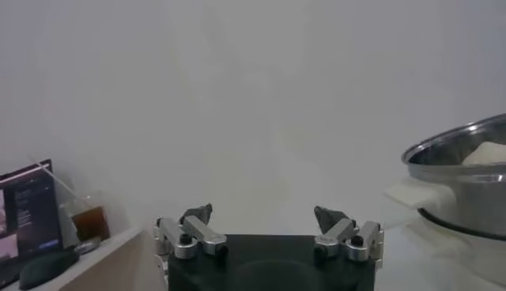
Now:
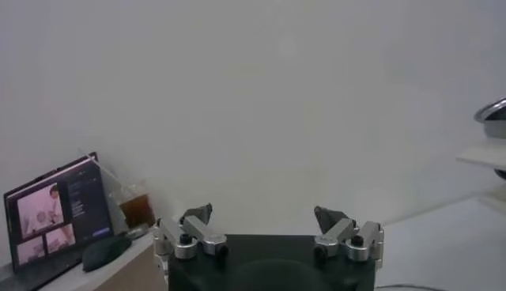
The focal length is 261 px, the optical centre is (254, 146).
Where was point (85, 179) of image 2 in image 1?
[36, 187]
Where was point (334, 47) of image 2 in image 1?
[295, 75]
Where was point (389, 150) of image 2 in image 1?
[340, 175]
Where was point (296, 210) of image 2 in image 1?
[252, 228]
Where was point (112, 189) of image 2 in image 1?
[65, 199]
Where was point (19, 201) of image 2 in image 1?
out of view
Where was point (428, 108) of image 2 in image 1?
[376, 139]
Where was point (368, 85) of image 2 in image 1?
[324, 114]
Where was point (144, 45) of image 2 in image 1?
[111, 56]
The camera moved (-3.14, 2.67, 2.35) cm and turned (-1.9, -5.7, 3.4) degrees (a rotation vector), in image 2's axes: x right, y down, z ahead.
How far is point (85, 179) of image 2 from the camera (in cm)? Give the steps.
Same point in image 1: (36, 187)
Lens distortion: small
Corrected for the turn = (36, 187) rotated by (1.9, 5.7, -3.4) degrees = (80, 187)
Disparity in y = 187 - 179 = 8 px, too small to triangulate
Estimated depth ~ 73.6 cm
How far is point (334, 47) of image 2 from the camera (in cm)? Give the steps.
Same point in image 1: (295, 75)
Lens distortion: small
Corrected for the turn = (295, 75) rotated by (1.9, 5.7, -3.4) degrees = (318, 61)
Disparity in x = 318 - 334 = -16 px
Pixels from centre = 318 - 254 = 64 px
Depth = (focal length * move right - pixels from centre * move ahead) / disparity = (261 * (-3.14) - 64 * 2.35) / (-16) = (-819.54 - 150.4) / (-16) = -969.94 / (-16) = 60.6 cm
